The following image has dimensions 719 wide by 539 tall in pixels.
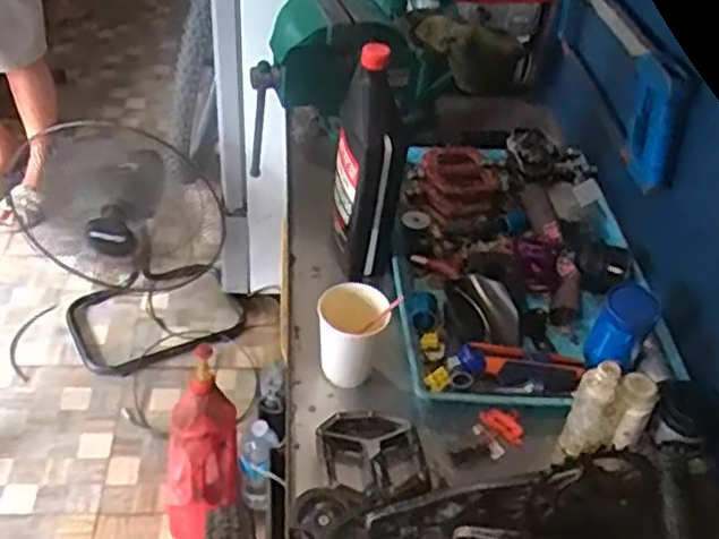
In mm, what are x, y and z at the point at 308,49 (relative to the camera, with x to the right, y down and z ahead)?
(-70, -304, 1059)

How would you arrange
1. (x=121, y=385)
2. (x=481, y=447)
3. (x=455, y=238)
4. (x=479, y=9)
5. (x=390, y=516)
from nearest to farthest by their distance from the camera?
1. (x=390, y=516)
2. (x=481, y=447)
3. (x=455, y=238)
4. (x=479, y=9)
5. (x=121, y=385)

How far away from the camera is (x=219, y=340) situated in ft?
6.875

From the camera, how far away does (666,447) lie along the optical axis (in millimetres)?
729

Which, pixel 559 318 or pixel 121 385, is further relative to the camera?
pixel 121 385

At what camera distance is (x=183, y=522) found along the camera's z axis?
5.143 feet

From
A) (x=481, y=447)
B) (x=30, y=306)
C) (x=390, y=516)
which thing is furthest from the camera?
(x=30, y=306)

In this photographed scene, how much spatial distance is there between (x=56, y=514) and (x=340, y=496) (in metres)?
1.233

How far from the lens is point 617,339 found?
2.573ft

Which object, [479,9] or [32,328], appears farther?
[32,328]

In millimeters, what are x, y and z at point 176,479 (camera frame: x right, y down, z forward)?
(-375, 429, 1572)

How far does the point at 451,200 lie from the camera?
3.384 feet

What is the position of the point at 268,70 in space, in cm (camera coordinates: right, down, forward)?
(-12.9, -28.4, 109.9)

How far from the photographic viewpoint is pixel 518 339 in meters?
0.851

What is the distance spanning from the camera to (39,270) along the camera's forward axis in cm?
222.8

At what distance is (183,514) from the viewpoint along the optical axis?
5.136ft

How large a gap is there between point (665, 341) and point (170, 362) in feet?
4.702

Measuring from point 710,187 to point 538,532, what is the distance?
404 millimetres

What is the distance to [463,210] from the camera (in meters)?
1.026

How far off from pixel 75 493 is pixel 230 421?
417 mm

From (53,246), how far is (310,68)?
4.877 ft

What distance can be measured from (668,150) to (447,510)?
18.11 inches

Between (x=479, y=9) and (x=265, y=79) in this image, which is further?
(x=479, y=9)
